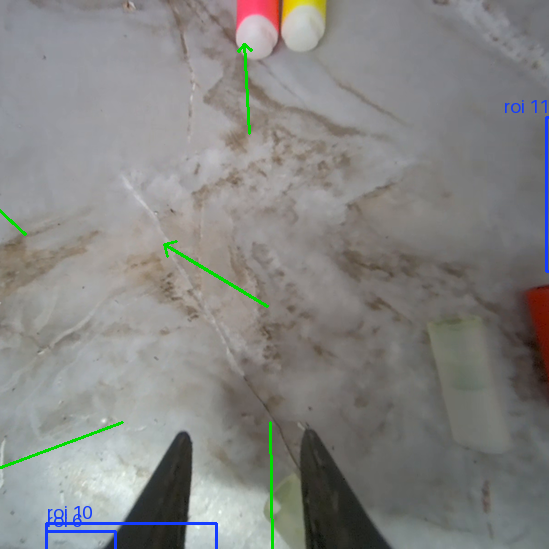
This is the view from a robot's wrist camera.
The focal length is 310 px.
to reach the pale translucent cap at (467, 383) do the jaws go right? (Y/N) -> Y.
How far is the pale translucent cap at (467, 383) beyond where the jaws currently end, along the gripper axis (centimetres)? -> 1.1
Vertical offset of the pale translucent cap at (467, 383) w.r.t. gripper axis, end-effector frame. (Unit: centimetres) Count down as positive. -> -1.4
